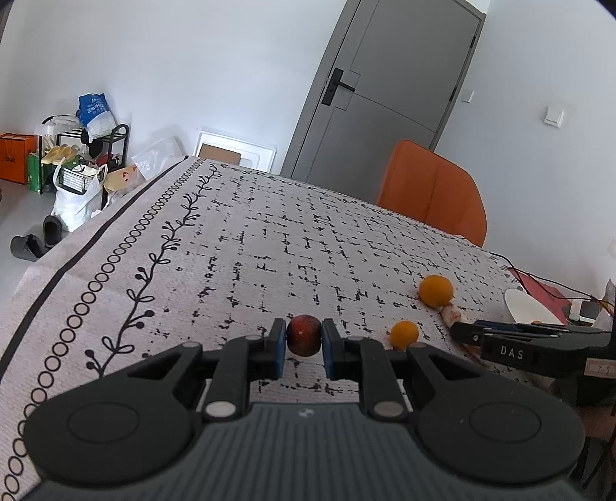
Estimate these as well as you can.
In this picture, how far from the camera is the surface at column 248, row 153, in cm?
156.6 centimetres or so.
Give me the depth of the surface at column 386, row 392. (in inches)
I'd say 2.6 inches.
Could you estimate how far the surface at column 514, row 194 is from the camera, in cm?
Close to 100.5 centimetres.
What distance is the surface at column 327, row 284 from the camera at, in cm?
It's 25.0 centimetres away.
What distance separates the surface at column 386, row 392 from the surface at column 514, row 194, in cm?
Roughly 134.5 centimetres.
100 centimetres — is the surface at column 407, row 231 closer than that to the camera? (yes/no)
Yes.
